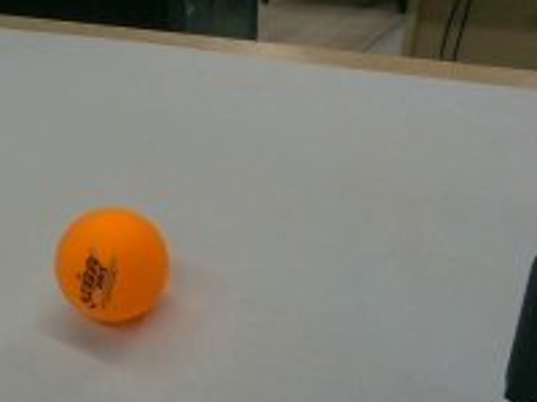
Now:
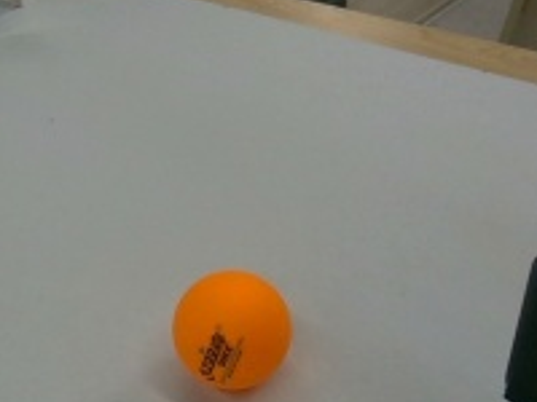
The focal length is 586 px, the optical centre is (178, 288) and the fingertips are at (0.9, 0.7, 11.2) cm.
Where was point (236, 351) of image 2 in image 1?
[110, 271]
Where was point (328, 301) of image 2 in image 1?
[213, 249]
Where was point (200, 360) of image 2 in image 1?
[78, 286]
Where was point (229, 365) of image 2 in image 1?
[106, 286]
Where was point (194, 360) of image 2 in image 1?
[74, 288]
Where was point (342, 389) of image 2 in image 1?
[224, 315]
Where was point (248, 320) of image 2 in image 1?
[121, 244]
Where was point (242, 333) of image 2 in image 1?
[115, 254]
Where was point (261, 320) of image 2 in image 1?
[135, 245]
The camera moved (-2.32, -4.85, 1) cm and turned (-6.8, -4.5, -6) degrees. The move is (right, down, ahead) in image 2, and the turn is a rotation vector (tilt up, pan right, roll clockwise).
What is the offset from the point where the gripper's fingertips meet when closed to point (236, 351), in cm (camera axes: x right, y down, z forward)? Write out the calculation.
Match in image 1: (110, 271)
Lens distortion: small
With the camera's turn undone = (110, 271) rotated by (6.8, 4.5, 6) degrees = (162, 197)
Shift in y = 197 - 351 = -154 px
Pixels from centre = 197 - 288 = -91 px
Depth = (focal length * move down - pixels from centre * move ahead) / shift = (586 * (-4.85) - (-91) * 1) / (-154) = (-2842.1 - (-91)) / (-154) = -2751.1 / (-154) = 17.9 cm
Right of the camera = (x - centre x) * depth / focal length = (236 - 178) * 17.9 / 586 = 1.8 cm
Down from the camera = (y - centre y) * depth / focal length = (351 - 288) * 17.9 / 586 = 1.9 cm
From the fingertips = (right, down, depth) - fingertips = (1.8, 1.9, 17.9) - (0.9, 0.7, 11.2) = (0.9, 1.2, 6.7) cm
Between the fingers? no
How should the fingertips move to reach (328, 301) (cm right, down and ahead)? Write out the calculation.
Match in image 1: (213, 249)
Lens distortion: small
With the camera's turn undone = (213, 249) rotated by (6.8, 4.5, 6) degrees = (268, 184)
Shift in y = 184 - 301 = -117 px
Pixels from centre = 184 - 288 = -104 px
Depth = (focal length * move down - pixels from centre * move ahead) / shift = (586 * (-4.85) - (-104) * 1) / (-117) = (-2842.1 - (-104)) / (-117) = -2738.1 / (-117) = 23.4 cm
Right of the camera = (x - centre x) * depth / focal length = (328 - 178) * 23.4 / 586 = 6.0 cm
Down from the camera = (y - centre y) * depth / focal length = (301 - 288) * 23.4 / 586 = 0.5 cm
From the fingertips = (right, down, depth) - fingertips = (6.0, 0.5, 23.4) - (0.9, 0.7, 11.2) = (5.1, -0.2, 12.2) cm
Between the fingers? no
